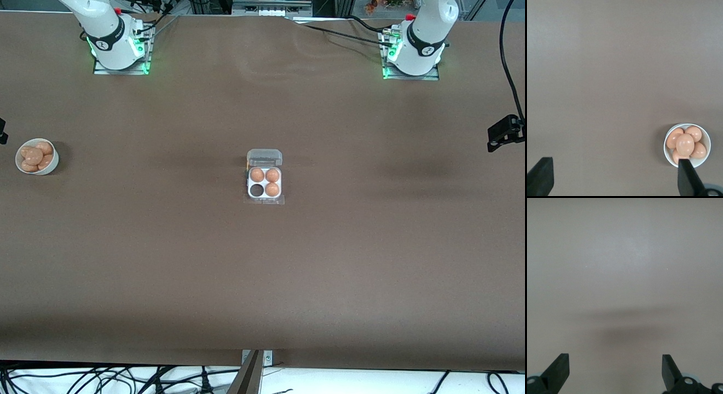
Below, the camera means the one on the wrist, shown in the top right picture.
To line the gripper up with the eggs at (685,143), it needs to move 5.7 in right.
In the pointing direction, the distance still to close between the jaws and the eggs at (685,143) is 13.2 in.
